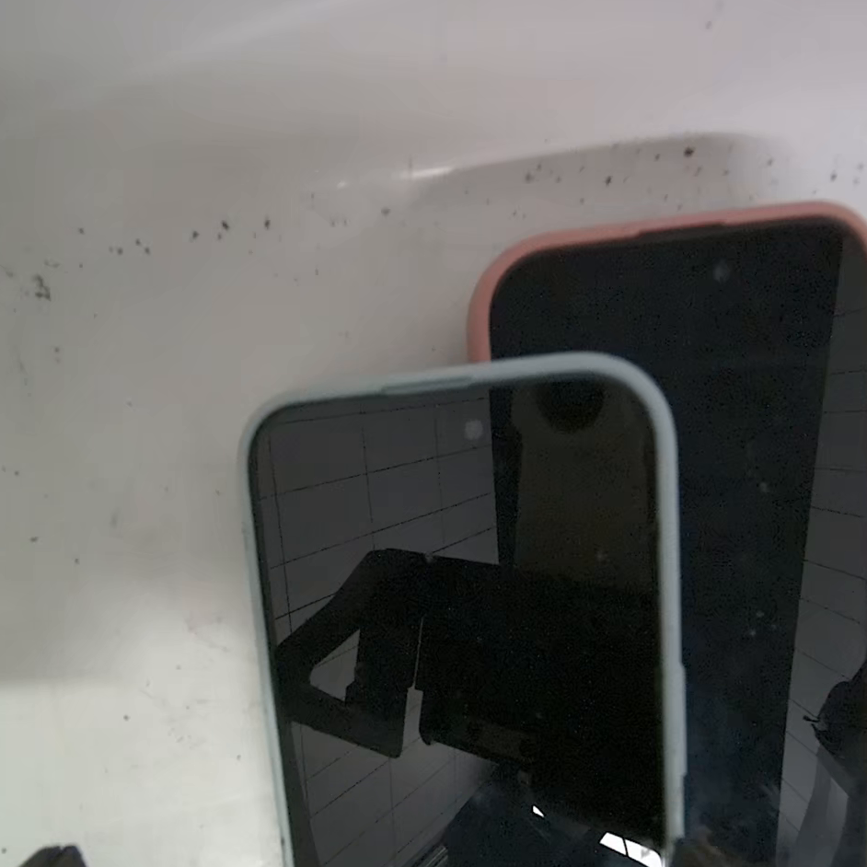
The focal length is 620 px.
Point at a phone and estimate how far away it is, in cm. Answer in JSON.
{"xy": [461, 527], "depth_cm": 10.7}
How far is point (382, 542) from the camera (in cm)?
10.8
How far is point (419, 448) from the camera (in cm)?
10.5
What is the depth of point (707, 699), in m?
0.12
